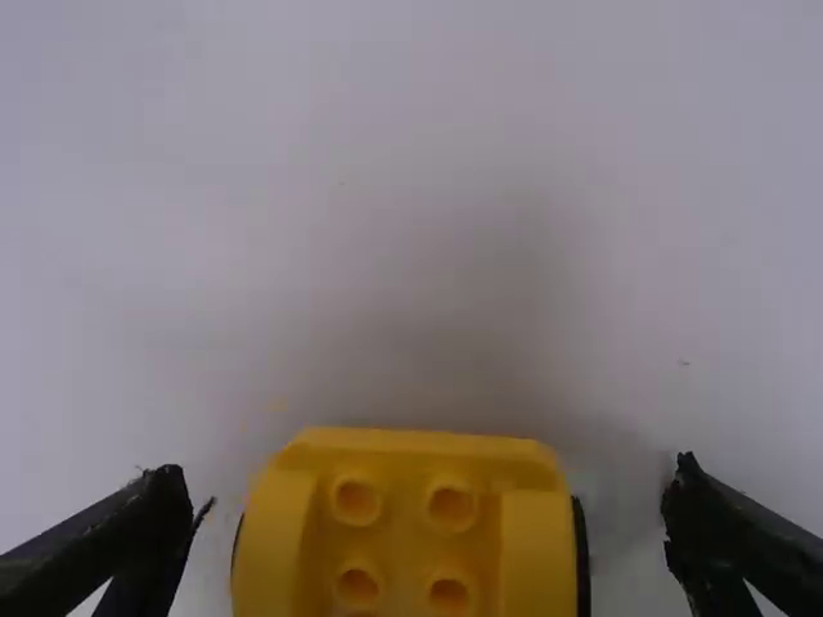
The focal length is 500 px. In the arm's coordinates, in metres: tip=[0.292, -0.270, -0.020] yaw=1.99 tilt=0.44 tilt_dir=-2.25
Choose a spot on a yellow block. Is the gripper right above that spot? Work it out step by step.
Yellow block: at (405, 532)
Going straight down, the gripper lands at: (425, 495)
Offset right in the picture ~ -0.002 m
Offset up in the picture ~ -0.004 m
Picture right, in the arm's axes = (cos(yaw), sin(yaw)) = (cos(1.99), sin(1.99)) = (-0.407, 0.913)
Picture up, in the arm's axes = (-sin(yaw), cos(yaw)) = (-0.913, -0.407)
Move = offset right * picture right + offset up * picture up = -0.002 * (-0.407, 0.913) + (-0.004) * (-0.913, -0.407) = (0.004, 0.000) m
New position = tip + move = (0.292, -0.270) + (0.004, 0.000) = (0.296, -0.270) m
Distance to move = sqrt(0.004**2 + 0.000**2) = 0.004 m
Lined up (within 0.02 m)? 0.004 < 0.02, so yes
